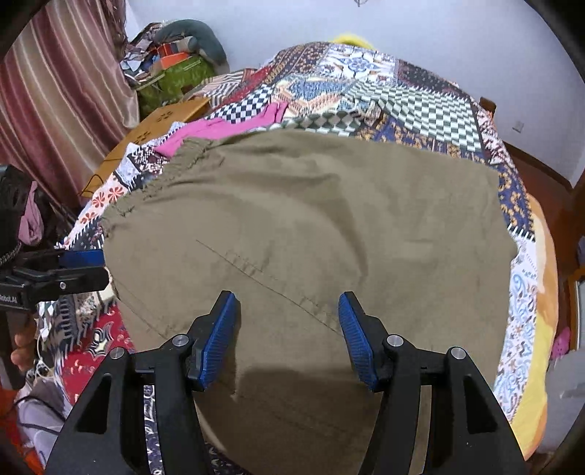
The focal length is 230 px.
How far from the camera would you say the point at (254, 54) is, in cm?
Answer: 116.0 cm.
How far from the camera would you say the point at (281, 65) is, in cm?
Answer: 47.7 cm.
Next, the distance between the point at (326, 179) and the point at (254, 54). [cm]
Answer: 161.1 cm.
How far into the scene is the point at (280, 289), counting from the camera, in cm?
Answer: 12.8 cm.
